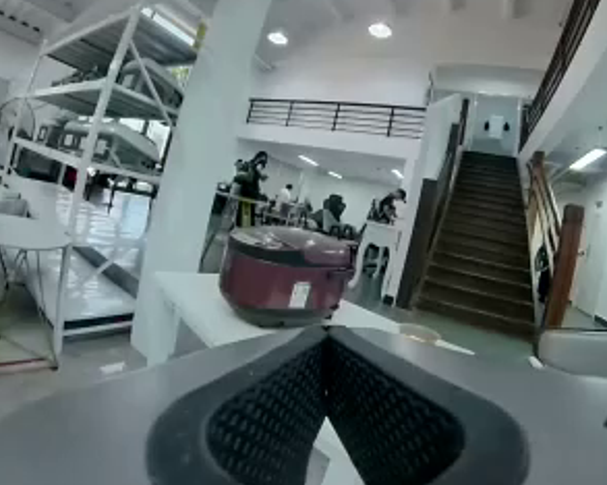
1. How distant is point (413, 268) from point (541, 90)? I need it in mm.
4166 millimetres.
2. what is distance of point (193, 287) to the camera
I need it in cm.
95.5 centimetres.
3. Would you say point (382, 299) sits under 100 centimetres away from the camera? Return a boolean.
False
